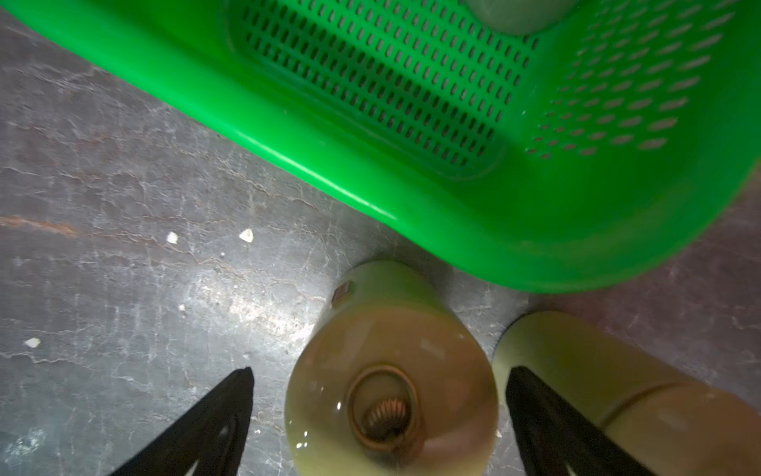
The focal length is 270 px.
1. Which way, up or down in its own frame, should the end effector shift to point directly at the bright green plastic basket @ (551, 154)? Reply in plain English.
For pointing at the bright green plastic basket @ (551, 154), the required vertical shift in the tool frame is up.
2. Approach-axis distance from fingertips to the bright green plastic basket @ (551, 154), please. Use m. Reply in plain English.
The bright green plastic basket @ (551, 154) lies ahead of the gripper tips, along the gripper axis, by 0.081 m.
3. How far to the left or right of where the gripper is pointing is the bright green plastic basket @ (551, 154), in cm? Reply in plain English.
The lateral offset of the bright green plastic basket @ (551, 154) from the gripper fingertips is 9.1 cm to the right.
